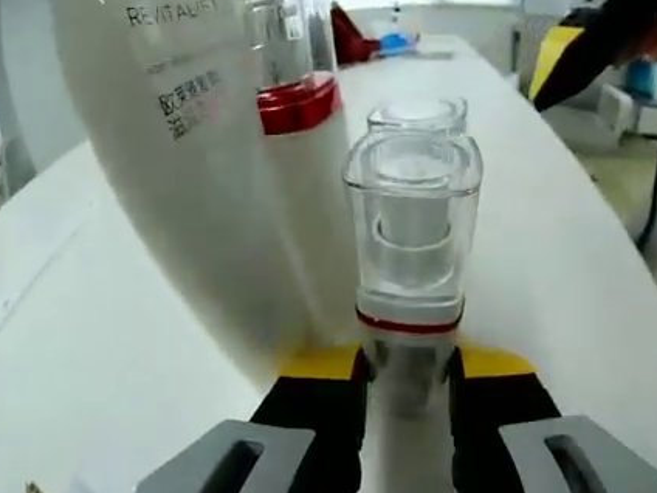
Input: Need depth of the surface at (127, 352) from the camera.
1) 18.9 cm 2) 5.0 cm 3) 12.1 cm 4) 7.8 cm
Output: 1)
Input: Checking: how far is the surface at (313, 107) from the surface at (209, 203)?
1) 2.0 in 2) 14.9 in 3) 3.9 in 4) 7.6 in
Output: 1)
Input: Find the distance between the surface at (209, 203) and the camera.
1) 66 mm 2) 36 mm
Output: 1)
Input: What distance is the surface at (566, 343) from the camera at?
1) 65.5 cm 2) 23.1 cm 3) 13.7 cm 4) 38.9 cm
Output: 3)
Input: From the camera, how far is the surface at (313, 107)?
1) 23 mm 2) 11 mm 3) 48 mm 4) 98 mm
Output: 4)
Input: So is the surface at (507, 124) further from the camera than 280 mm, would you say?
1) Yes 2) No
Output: 1)
